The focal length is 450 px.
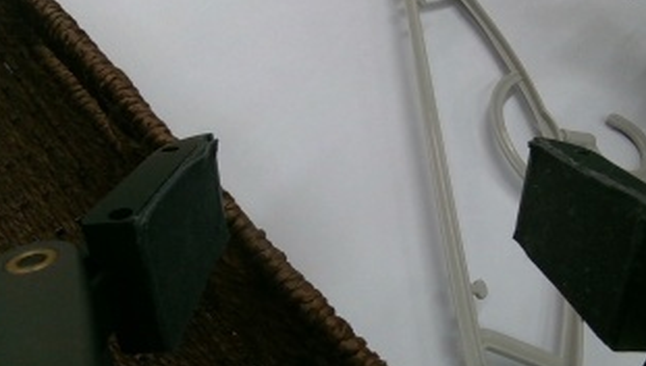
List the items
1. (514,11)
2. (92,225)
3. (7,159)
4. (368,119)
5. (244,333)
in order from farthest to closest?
(514,11) → (368,119) → (7,159) → (244,333) → (92,225)

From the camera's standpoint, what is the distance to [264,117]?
292 millimetres

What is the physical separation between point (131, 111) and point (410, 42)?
271 mm

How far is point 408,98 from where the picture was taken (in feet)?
1.050

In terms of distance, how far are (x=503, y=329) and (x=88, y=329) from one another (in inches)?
8.82

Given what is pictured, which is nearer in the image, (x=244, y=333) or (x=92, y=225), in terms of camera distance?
(x=92, y=225)

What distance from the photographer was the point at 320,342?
108mm

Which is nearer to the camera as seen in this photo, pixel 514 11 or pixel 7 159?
pixel 7 159

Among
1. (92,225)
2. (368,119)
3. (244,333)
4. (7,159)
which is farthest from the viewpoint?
(368,119)

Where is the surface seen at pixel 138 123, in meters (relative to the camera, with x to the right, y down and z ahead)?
(-0.051, -0.016, 0.128)

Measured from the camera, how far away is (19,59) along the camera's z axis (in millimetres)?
257

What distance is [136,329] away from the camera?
0.081m

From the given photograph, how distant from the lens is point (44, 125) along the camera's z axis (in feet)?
0.851

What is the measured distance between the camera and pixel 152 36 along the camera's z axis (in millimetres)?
319

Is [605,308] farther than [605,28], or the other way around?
[605,28]

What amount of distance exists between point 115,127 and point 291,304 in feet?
0.300

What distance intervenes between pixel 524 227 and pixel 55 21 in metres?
0.155

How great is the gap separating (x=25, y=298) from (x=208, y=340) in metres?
0.153

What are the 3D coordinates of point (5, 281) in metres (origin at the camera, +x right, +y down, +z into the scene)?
(-0.049, 0.015, 0.071)

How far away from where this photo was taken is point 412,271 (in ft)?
0.809

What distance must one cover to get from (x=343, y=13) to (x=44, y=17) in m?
0.248

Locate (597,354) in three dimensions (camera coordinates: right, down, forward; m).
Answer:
(0.150, 0.093, 0.232)

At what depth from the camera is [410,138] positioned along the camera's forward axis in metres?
0.300
